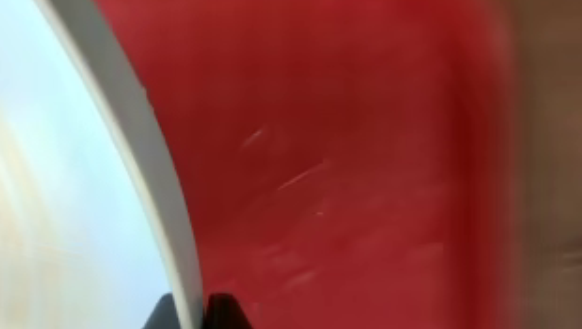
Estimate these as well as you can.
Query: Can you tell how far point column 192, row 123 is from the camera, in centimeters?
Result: Roughly 22.6 centimeters.
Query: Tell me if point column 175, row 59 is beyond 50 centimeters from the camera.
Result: No.
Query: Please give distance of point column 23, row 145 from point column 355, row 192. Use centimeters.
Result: Roughly 14.6 centimeters.
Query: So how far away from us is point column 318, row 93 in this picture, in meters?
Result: Roughly 0.225 meters.
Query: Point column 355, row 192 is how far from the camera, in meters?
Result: Roughly 0.227 meters.
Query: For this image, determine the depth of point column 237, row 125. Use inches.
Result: Roughly 8.9 inches.
